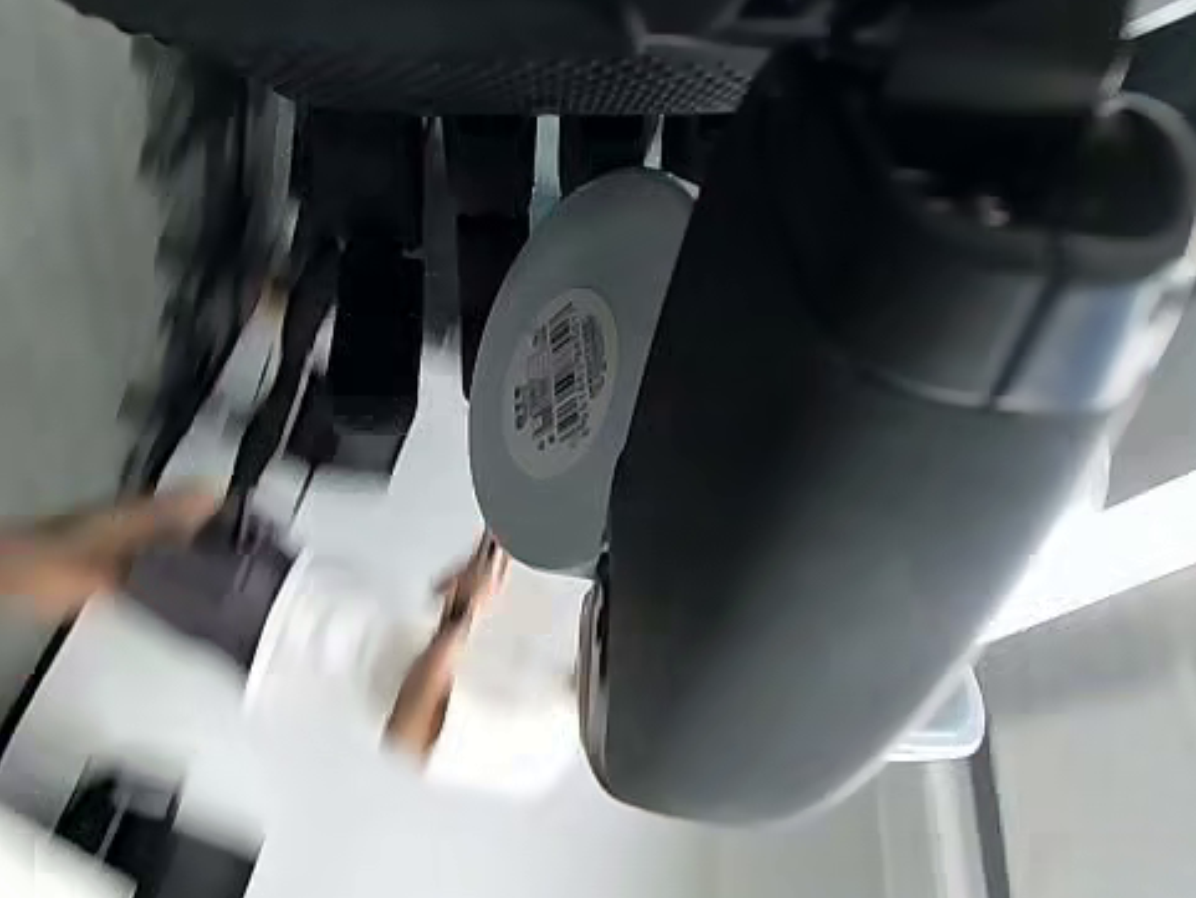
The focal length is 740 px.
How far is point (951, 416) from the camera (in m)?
0.045
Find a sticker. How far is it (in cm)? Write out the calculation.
Position in the image: (563, 376)
Opposite edges: (538, 478), (580, 291)
Size in pixels = √((580 − 538)² + (478 − 291)²) = 192 px
True size ≈ 2.7 cm
Distance from the camera = focal length × true size / size in pixels = 740 × 2.7 / 192 = 10.4 cm
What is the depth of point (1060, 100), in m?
0.044
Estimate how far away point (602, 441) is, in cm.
9.5
